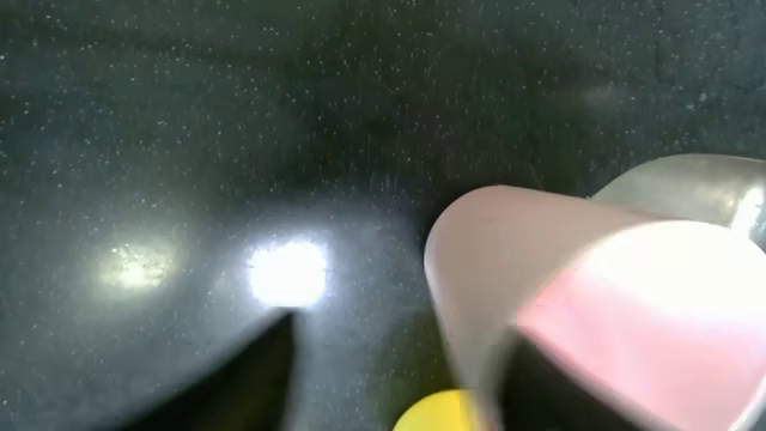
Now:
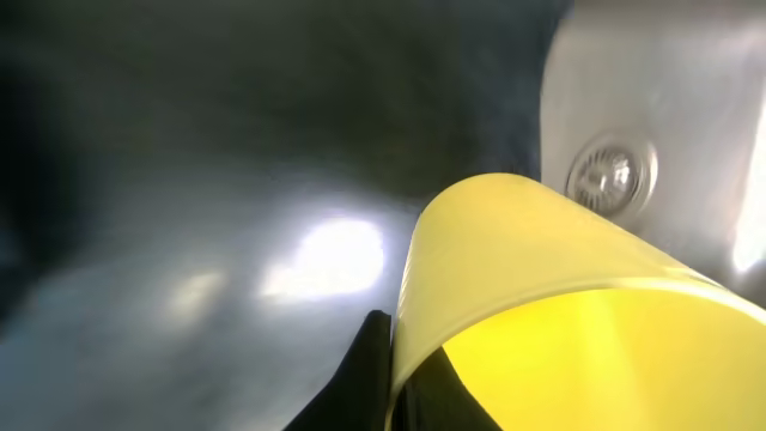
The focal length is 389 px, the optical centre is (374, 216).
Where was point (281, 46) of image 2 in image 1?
[234, 172]
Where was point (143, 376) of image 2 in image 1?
out of view
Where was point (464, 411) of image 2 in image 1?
on the gripper
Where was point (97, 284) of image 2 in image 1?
out of view
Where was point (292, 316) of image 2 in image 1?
out of view
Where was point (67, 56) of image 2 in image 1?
out of view
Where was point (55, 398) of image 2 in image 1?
out of view
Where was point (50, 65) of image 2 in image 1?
out of view
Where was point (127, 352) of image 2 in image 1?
out of view
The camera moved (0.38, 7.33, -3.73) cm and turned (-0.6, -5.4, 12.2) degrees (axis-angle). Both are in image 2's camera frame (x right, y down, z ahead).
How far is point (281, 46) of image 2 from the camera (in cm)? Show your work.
Match in image 1: (234, 172)
Lens distortion: small
Without the rotation = (234, 172) rotated by (0.6, 5.4, -12.2) degrees = (268, 195)
Disparity in y = 195 - 46 = 149 px
Pixels from centre = 195 - 216 = -21 px
Depth = (focal length × move down - pixels from centre × move ahead) / disparity = (389 × 7.33 - (-21) × (-3.73)) / 149 = (2851.37 - 78.33) / 149 = 2773.04 / 149 = 18.6 cm
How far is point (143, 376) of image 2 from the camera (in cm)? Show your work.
Match in image 1: out of view, so can't triangulate
Estimated depth ≈ 19.9 cm
